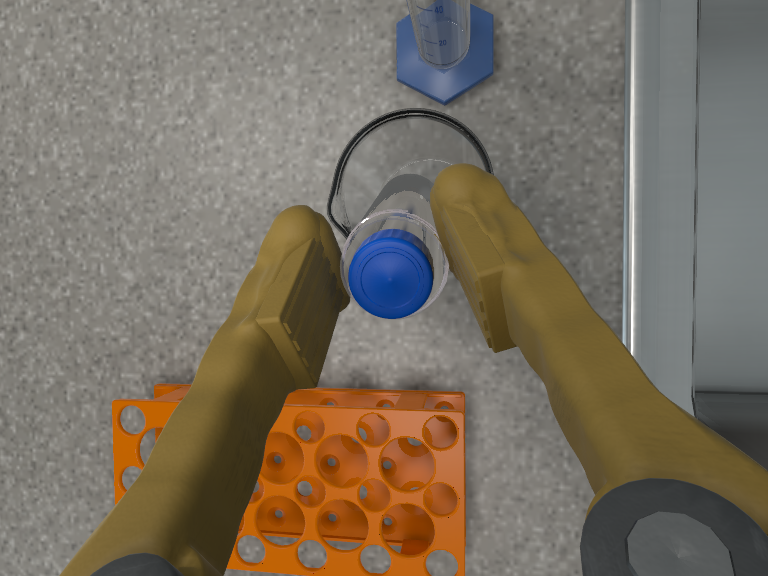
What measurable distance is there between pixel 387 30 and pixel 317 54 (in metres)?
0.046

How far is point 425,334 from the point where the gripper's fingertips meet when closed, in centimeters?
19.3

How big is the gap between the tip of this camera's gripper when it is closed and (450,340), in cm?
19.4

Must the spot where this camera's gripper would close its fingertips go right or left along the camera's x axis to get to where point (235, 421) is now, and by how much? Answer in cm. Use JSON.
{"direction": "left", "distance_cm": 2.7}

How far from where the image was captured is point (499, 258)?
0.319 ft

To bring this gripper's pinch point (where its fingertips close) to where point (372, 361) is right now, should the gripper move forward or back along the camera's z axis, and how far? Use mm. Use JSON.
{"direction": "forward", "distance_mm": 193}

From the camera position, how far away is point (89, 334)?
36.0cm

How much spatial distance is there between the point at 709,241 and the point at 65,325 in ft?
1.687

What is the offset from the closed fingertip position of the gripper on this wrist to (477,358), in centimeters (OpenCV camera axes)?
(5.6, 5.6, 18.2)

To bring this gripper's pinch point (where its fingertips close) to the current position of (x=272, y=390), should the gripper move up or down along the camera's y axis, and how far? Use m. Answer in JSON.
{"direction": "down", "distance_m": 0.034}

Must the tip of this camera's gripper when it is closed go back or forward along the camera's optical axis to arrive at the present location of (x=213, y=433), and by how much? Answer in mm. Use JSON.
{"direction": "back", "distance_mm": 49}

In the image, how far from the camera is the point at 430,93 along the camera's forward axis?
1.014 feet

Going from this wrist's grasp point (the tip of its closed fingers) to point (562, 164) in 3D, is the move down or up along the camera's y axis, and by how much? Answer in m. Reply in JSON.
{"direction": "up", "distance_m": 0.059}

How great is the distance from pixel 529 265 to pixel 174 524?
71 mm

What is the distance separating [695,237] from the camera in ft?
0.966

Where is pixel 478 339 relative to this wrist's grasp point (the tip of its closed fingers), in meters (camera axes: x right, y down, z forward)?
(0.056, 0.045, 0.181)

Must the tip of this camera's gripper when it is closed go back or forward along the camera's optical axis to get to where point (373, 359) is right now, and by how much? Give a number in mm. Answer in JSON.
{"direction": "forward", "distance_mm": 192}

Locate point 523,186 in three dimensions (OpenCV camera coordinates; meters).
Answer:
(0.083, -0.060, 0.309)

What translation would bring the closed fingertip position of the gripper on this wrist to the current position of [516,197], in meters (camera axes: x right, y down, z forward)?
(0.078, -0.040, 0.174)

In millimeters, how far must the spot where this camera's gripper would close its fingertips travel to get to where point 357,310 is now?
196
